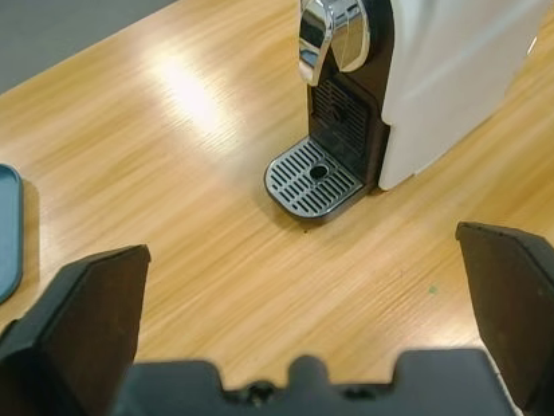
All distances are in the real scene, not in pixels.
**From the spot at (187, 77), how far is the spot at (102, 3)?**
1767 mm.

**Find the difference in distance from the camera, the spot at (492, 179) versus the spot at (7, 401).**
345 mm.

**What's the depth to the spot at (97, 145)?**
484 mm.

**Estimate the distance from the camera to the spot at (340, 309).**
350 mm.

**What's the camera depth reading for the spot at (102, 3)?**
1993 mm.

**I want to know how far the spot at (455, 10) is from the camera.**
276 mm.

**Depth of the spot at (187, 77) from the viewer?**
534 mm.

